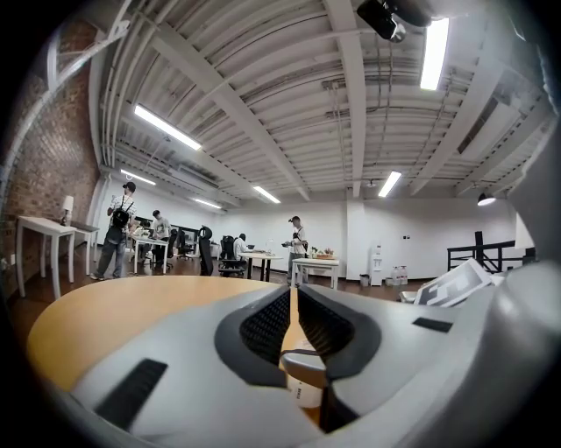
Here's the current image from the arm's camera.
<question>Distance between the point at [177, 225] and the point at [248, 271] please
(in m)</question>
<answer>3.68 m.</answer>
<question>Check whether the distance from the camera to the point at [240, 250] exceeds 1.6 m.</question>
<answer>Yes.</answer>
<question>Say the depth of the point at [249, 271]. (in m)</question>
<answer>2.61 m.</answer>
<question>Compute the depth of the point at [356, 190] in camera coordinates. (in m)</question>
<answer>3.31 m.</answer>
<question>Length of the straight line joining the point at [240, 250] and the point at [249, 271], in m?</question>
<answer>0.99 m.</answer>
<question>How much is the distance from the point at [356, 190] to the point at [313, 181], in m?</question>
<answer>1.26 m.</answer>
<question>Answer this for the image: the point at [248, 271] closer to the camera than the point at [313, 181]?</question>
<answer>Yes.</answer>
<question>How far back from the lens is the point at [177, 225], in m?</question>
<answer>4.05 m.</answer>
